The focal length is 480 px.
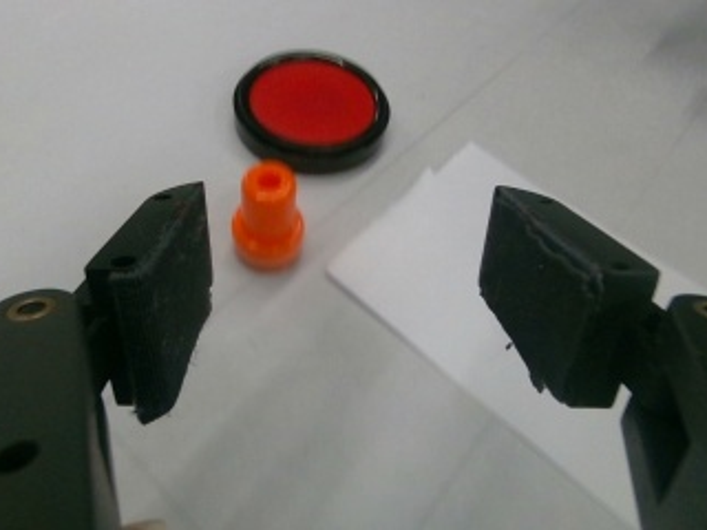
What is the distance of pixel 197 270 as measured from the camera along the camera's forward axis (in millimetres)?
101

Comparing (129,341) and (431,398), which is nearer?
(129,341)

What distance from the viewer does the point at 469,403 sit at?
6.30 inches

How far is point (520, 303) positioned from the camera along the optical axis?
0.335ft

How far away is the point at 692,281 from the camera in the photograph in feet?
0.674

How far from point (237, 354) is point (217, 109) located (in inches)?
4.69

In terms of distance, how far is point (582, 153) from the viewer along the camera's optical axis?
23.8 cm

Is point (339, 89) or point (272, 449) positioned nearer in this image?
point (272, 449)

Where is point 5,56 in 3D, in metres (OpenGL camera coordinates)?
(-0.162, 0.098, -0.210)

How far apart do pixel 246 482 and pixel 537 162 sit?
18.5cm

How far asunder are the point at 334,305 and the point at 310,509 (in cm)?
6.5

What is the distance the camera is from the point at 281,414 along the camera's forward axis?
0.482ft

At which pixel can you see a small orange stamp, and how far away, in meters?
[270,219], 0.155 meters

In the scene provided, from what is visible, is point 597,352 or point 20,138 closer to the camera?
point 597,352

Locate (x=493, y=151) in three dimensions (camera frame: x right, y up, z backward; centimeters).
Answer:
(6.4, 5.3, -22.8)

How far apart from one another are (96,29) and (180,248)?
8.07 inches

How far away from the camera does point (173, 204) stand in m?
0.097

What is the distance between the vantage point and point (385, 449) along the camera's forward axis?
0.147 m
